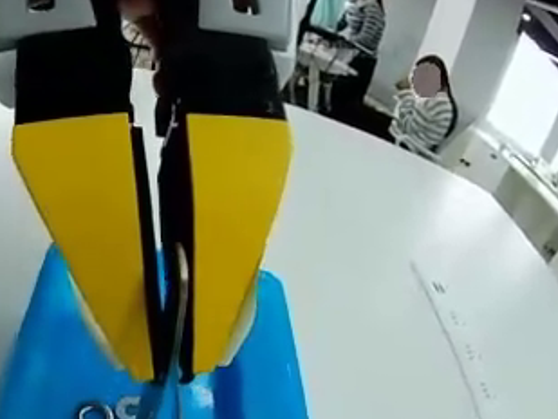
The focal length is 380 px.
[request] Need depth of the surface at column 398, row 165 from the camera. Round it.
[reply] 73 centimetres
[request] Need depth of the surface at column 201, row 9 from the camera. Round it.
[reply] 8 centimetres
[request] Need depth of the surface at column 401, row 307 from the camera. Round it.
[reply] 33 centimetres
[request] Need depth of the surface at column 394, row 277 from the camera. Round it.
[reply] 37 centimetres
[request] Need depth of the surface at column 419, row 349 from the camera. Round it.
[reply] 30 centimetres
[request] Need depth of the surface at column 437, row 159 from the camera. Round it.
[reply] 210 centimetres
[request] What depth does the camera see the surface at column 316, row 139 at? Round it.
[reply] 63 centimetres
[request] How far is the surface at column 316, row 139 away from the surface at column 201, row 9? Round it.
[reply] 56 centimetres
